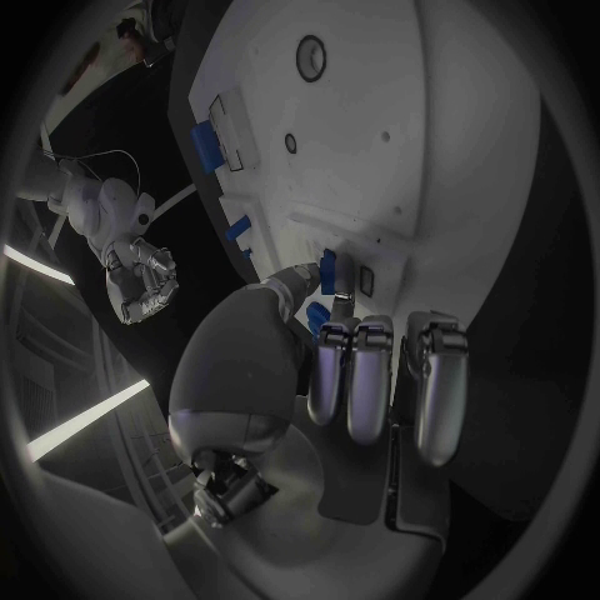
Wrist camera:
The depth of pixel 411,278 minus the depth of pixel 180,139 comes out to -26.4cm.
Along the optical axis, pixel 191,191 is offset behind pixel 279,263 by 78.8cm.
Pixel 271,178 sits 15.3cm from the camera.
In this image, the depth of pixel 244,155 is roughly 13.7cm.
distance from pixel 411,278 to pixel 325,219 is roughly 7.5cm
